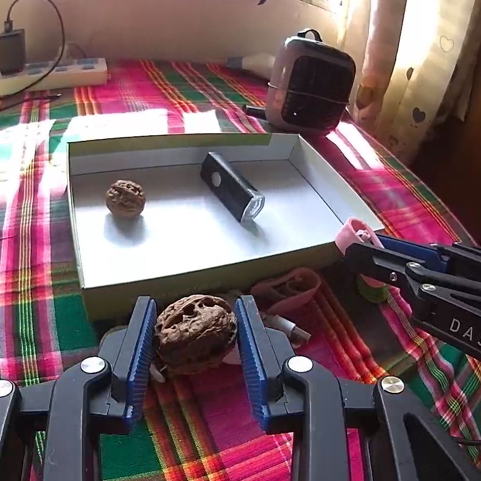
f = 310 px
Q: Compute the depth of the walnut seen at x=196, y=330 in camera coordinates.
A: 10.2 cm
Q: How wide should I open the fingers to get around the walnut seen at x=196, y=330?
A: 3.0 cm
